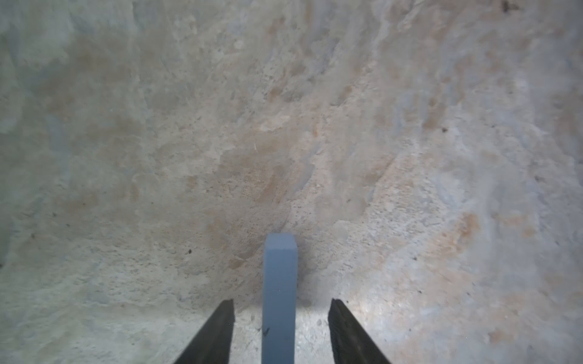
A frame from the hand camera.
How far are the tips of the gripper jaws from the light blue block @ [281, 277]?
That's about 0.02 m.
